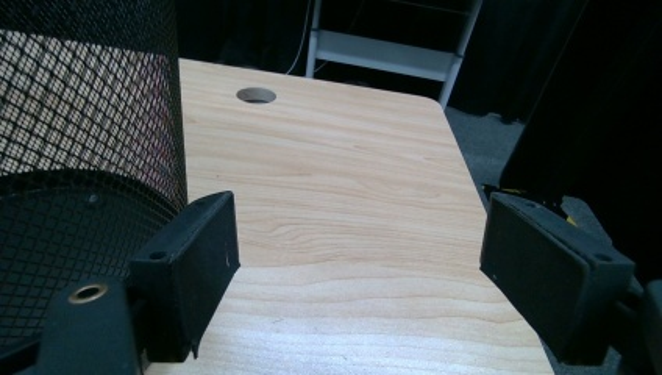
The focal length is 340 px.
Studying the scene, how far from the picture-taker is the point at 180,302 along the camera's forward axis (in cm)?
6.6

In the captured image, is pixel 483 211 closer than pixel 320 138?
Yes

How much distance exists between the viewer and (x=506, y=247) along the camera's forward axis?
0.089m

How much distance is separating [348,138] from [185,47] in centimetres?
161.6

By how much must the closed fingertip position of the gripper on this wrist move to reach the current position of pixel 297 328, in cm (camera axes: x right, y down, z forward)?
(-2.8, 7.5, 8.4)

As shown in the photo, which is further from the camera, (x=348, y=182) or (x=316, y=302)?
(x=348, y=182)

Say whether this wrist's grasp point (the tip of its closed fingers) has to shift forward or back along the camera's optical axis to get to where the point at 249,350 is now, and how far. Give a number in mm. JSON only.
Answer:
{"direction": "forward", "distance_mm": 70}

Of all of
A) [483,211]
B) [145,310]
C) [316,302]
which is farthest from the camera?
[483,211]

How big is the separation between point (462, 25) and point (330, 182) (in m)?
1.731

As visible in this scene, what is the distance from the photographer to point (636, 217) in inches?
43.20

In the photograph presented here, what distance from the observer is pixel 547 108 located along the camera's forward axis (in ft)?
3.632

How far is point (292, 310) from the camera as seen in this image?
20.5 centimetres

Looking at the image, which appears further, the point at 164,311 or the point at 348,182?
the point at 348,182

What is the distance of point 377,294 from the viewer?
0.221m

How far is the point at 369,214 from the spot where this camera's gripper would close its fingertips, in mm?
171

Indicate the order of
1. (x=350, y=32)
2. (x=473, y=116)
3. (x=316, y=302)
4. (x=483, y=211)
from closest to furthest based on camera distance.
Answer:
(x=316, y=302) → (x=483, y=211) → (x=350, y=32) → (x=473, y=116)

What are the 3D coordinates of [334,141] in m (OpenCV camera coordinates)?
(0.005, -0.049, 0.366)

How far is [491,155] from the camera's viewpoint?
66.67 inches

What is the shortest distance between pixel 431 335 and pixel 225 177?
202mm

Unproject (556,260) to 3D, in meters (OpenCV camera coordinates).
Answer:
(0.048, 0.015, 0.071)

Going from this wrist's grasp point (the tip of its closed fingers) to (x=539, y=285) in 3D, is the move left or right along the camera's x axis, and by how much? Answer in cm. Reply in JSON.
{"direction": "right", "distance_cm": 3.9}

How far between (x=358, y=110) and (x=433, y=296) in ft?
0.891

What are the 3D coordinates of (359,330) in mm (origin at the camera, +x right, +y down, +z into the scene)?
(17, 85, 200)

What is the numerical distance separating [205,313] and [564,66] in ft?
4.174

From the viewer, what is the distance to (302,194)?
290 mm

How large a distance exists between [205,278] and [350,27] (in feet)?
6.433

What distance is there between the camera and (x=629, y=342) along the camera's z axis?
6.1cm
